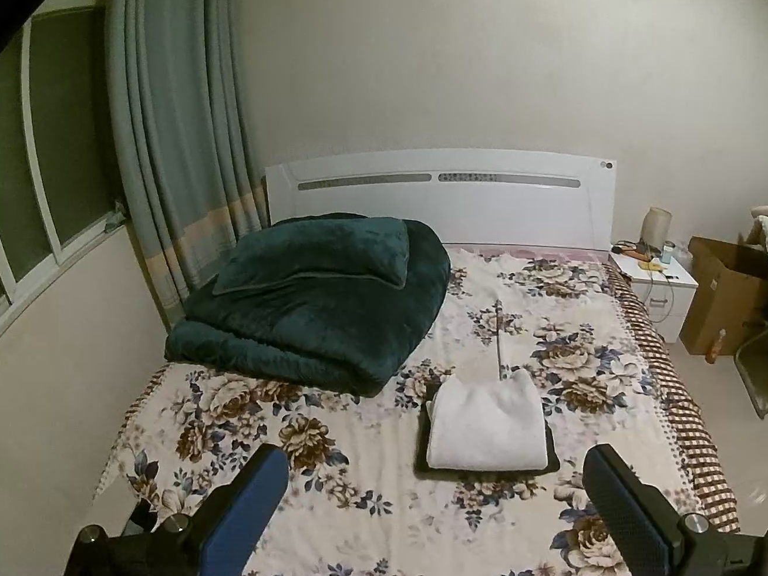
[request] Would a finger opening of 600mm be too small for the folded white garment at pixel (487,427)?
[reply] no
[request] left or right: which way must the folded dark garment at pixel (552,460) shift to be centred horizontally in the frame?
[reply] left
